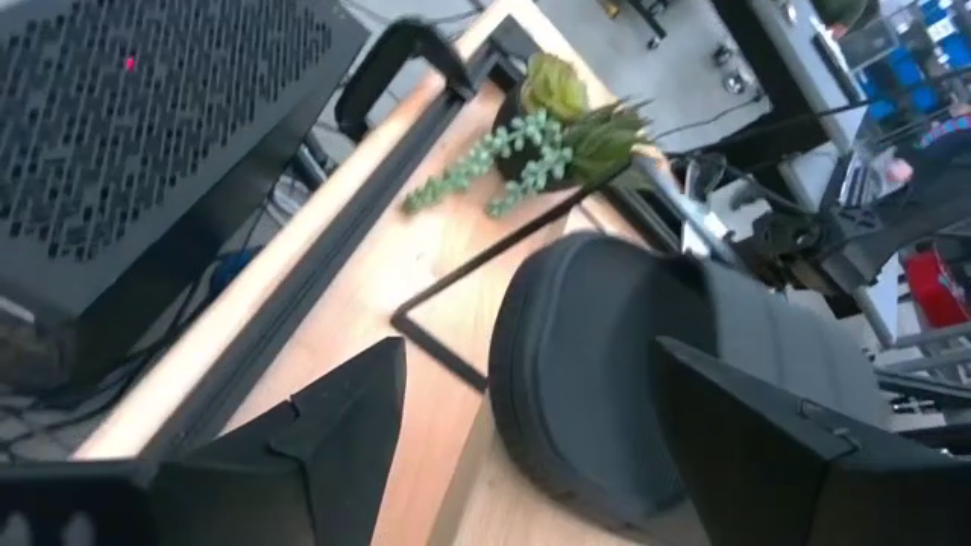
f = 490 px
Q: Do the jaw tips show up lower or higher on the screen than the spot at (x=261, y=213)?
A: Lower.
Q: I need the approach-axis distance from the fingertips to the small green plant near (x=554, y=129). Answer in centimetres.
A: 29.0 centimetres forward.
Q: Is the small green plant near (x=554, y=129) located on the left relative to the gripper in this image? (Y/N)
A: N.
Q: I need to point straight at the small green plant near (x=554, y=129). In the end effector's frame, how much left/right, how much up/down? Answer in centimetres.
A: 3.8 centimetres right; 3.4 centimetres up.
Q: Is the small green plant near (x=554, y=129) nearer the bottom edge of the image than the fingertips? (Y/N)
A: N.
